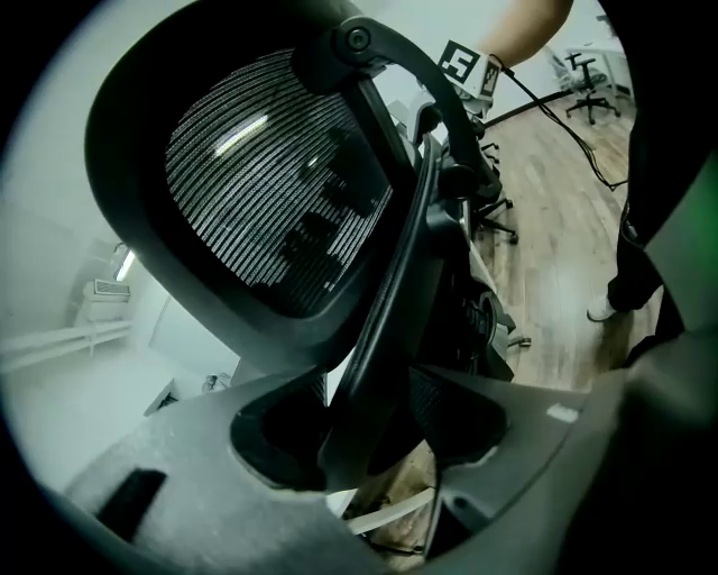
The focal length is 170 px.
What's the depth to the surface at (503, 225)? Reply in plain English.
The surface at (503, 225) sits 94.0 cm from the camera.
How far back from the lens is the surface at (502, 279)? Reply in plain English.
In this image, the depth of the surface at (502, 279) is roughly 90.3 cm.
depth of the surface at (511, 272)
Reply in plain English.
The camera is separated from the surface at (511, 272) by 86.8 cm.
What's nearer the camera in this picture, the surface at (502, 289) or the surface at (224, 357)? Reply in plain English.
The surface at (502, 289) and the surface at (224, 357) differ in depth, and the closer of them is the surface at (502, 289).
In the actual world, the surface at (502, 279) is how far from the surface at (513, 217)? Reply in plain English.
From the surface at (502, 279) to the surface at (513, 217) it is 55.1 cm.
